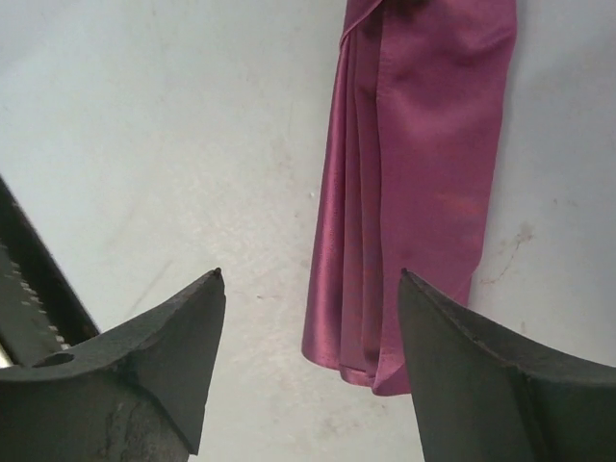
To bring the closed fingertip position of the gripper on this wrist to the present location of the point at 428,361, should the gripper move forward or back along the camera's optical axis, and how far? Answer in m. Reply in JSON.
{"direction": "back", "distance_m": 0.041}

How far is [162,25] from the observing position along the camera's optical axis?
24.0 centimetres

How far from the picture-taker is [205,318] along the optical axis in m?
0.123

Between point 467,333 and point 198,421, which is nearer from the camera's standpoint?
point 467,333

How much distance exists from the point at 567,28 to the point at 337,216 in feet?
0.507

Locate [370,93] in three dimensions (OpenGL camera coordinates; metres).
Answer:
(0.033, 0.072, -0.218)

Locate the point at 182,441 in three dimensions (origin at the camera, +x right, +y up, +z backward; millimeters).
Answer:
(-31, -52, -102)

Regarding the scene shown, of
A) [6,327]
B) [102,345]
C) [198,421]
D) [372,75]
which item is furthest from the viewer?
[6,327]

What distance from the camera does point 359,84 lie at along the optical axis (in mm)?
218

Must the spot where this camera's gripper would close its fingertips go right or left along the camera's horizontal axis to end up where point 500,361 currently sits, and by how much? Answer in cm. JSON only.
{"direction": "right", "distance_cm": 3.3}

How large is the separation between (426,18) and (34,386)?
0.222 metres

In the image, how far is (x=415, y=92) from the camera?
8.49 inches

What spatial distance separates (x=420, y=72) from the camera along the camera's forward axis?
0.702 feet

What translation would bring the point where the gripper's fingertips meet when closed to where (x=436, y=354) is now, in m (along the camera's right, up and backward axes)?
(0.031, -0.014, 0.047)

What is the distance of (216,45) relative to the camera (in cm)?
23.7

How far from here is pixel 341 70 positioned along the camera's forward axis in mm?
219

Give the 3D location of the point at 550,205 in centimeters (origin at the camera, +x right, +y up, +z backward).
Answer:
(13.5, 1.4, -22.8)

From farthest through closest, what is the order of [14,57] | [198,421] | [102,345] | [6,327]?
[6,327] → [14,57] → [198,421] → [102,345]

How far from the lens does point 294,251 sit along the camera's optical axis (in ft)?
0.830

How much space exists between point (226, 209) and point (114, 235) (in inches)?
3.07

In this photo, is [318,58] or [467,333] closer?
[467,333]

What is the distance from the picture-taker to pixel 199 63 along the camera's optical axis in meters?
0.241

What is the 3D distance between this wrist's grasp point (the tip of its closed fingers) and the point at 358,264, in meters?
0.089

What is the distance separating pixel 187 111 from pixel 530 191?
202 millimetres

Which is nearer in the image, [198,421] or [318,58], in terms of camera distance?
[198,421]

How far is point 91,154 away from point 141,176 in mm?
35

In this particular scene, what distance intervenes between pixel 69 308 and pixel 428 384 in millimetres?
260
